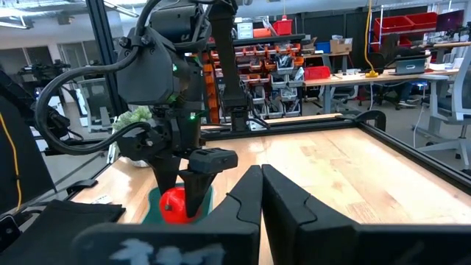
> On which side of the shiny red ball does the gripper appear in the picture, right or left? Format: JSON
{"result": "right"}
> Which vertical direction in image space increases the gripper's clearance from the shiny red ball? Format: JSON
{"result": "up"}
